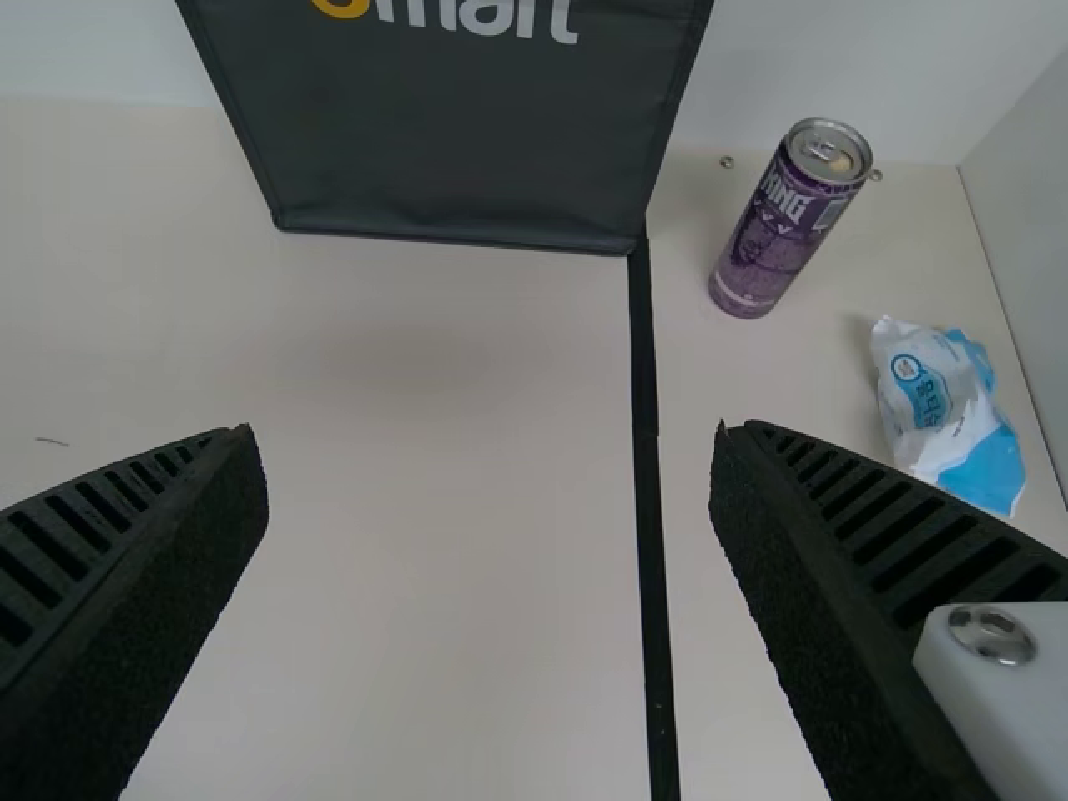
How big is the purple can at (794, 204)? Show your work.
True size ≈ 15.4 cm
Opposite edges: (724, 310), (847, 125)
Apparent size = sqrt((847 - 724)^2 + (310 - 125)^2) = 222 px
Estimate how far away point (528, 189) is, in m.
0.482
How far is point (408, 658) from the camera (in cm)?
40.1
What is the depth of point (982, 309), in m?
0.549
